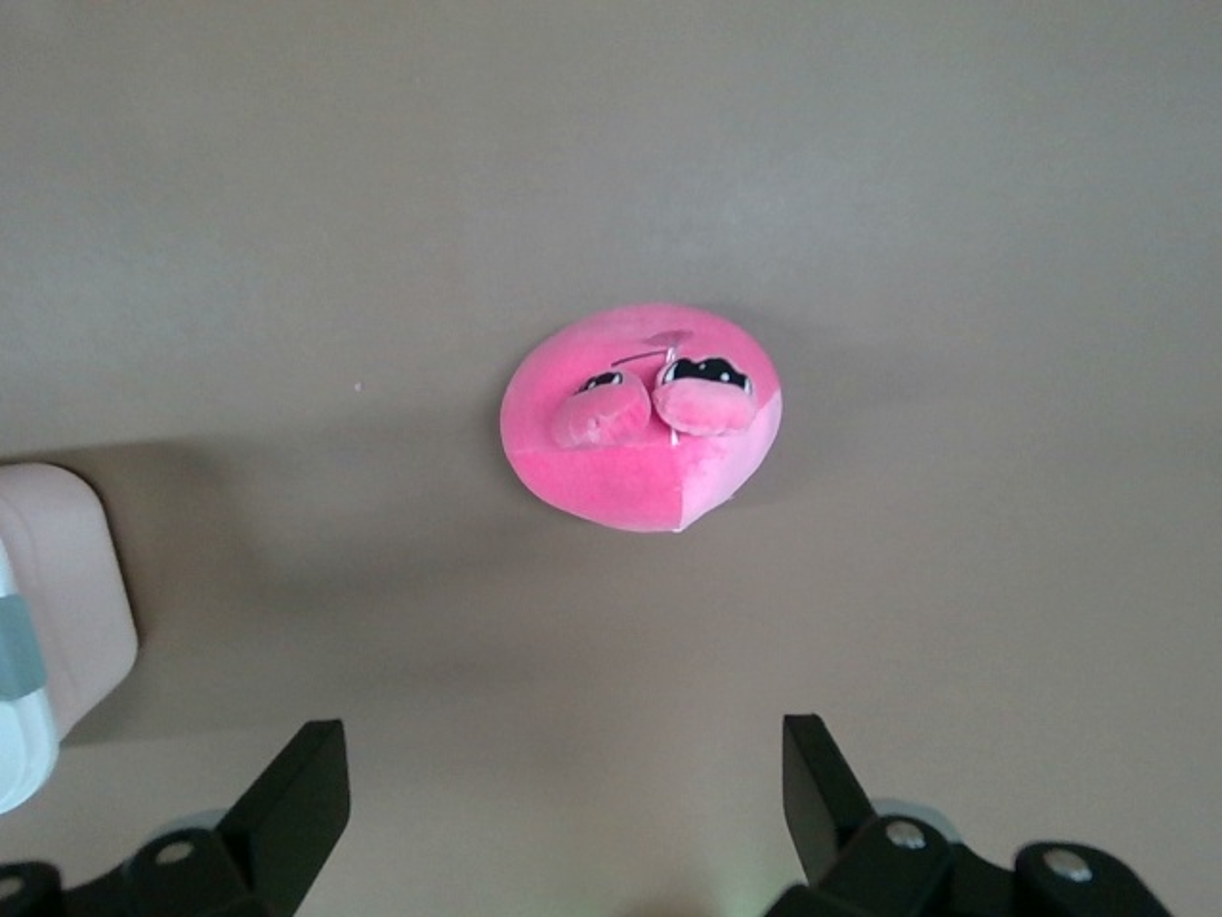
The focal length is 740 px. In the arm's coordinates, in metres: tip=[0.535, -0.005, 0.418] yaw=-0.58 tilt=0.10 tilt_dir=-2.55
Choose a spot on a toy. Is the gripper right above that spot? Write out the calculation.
Toy: at (642, 411)
Going straight down, the gripper lands at: (609, 466)
Gap right in the image ≈ 0.019 m
Gap up in the image ≈ 0.039 m
Image right, in the arm's axes = (cos(yaw), sin(yaw)) = (cos(-0.58), sin(-0.58)) = (0.836, -0.548)
Image up, in the arm's axes = (-sin(yaw), cos(yaw)) = (0.548, 0.836)
Move = gap right × image right + gap up × image up = 0.019 × (0.836, -0.548) + 0.039 × (0.548, 0.836) = (0.037, 0.022) m
New position = tip + move = (0.535, -0.005) + (0.037, 0.022) = (0.572, 0.017) m
Length of the move = √(0.037² + 0.022²) = 0.043 m
Lined up (within 0.02 m)? 0.043 ≥ 0.02, so no
